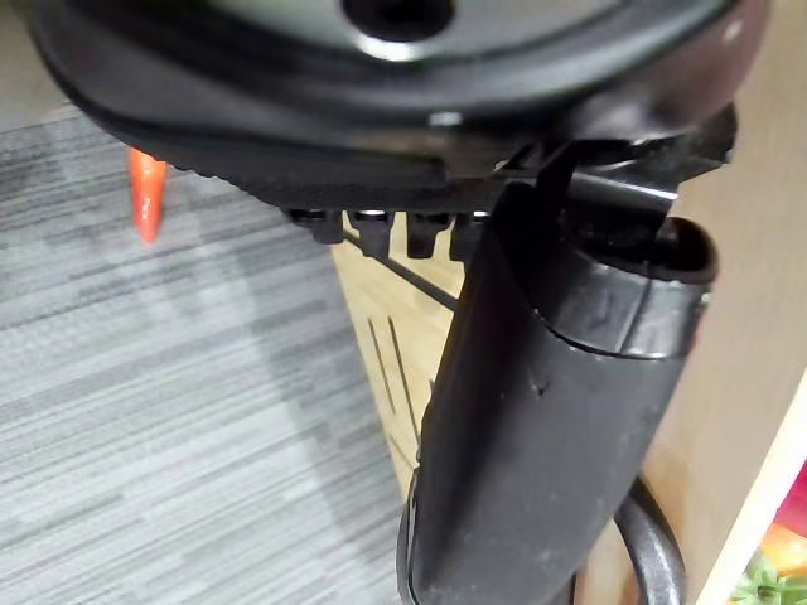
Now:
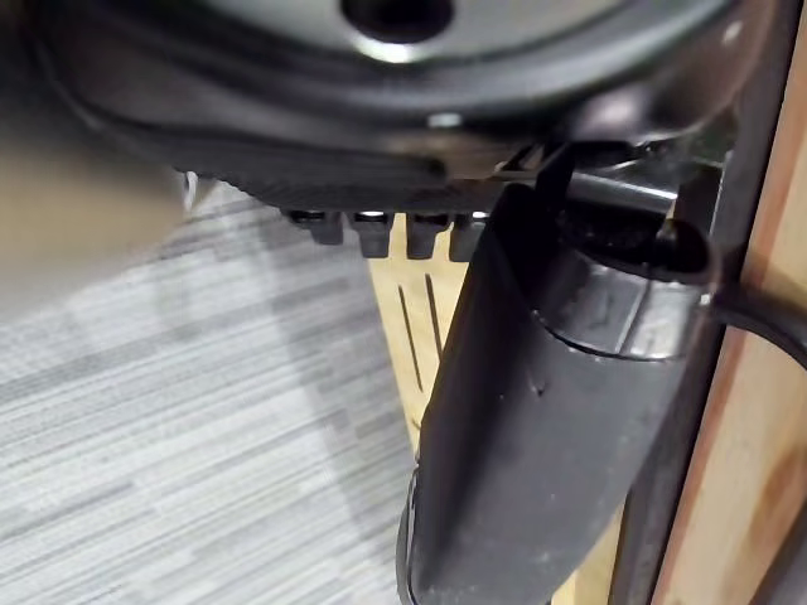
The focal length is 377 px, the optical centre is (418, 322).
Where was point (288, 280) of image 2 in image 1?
[266, 304]
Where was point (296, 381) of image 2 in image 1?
[278, 397]
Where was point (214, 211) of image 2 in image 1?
[191, 242]
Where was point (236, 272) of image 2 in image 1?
[215, 299]
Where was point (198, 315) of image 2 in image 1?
[179, 340]
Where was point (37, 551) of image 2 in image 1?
[33, 558]
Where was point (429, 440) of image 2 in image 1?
on the gripper
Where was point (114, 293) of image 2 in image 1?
[96, 322]
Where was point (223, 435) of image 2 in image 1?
[208, 449]
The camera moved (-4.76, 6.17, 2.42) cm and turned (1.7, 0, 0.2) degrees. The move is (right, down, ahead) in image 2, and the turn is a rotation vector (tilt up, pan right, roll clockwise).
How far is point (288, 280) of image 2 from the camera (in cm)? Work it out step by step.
Match in image 1: (266, 304)
Lens distortion: small
Corrected for the turn = (266, 304) rotated by (-1.7, 0, -0.2) degrees = (266, 316)
Disparity in y = 316 - 280 = 36 px
Pixels from centre = 316 - 322 = -6 px
Depth = (focal length * move down - pixels from centre * move ahead) / disparity = (377 * 6.17 - (-6) * 2.42) / 36 = (2326.09 - (-14.52)) / 36 = 2340.61 / 36 = 65.0 cm
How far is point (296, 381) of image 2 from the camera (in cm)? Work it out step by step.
Match in image 1: (278, 397)
Lens distortion: small
Corrected for the turn = (278, 397) rotated by (-1.7, 0, -0.2) degrees = (277, 409)
Disparity in y = 409 - 381 = 28 px
Pixels from centre = 409 - 322 = 87 px
Depth = (focal length * move down - pixels from centre * move ahead) / disparity = (377 * 6.17 - 87 * 2.42) / 28 = (2326.09 - 210.54) / 28 = 2115.55 / 28 = 75.6 cm
